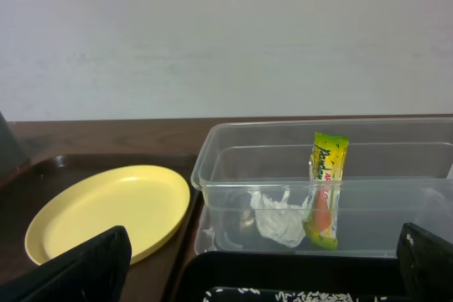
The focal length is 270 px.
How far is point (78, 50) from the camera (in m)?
0.572
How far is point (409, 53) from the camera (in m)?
0.536
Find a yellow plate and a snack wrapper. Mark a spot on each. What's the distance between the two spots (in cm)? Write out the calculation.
Yellow plate: pixel (135, 197), depth ≈ 38.0 cm
Snack wrapper: pixel (326, 160), depth ≈ 32.4 cm
Difference in the image plane ≈ 25.9 cm
Depth difference = 38.0 − 32.4 = 5.6 cm
Total distance = √(difference in the image plane² + depth difference²) = √(25.9² + 5.6²) = 26.5 cm
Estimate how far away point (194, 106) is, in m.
0.618
